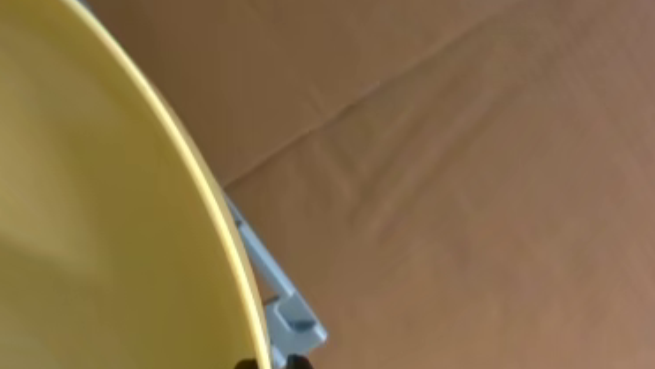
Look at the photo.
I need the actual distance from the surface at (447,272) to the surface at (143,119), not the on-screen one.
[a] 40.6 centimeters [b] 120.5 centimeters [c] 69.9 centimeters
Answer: [a]
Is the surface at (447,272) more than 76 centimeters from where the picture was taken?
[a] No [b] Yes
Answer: [a]
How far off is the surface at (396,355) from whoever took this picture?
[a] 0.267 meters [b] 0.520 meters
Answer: [b]
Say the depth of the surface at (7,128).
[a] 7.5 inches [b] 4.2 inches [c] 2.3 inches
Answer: [b]
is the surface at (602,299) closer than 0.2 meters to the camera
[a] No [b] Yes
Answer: [a]
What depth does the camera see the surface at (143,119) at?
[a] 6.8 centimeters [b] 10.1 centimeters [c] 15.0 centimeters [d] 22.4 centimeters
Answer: [b]
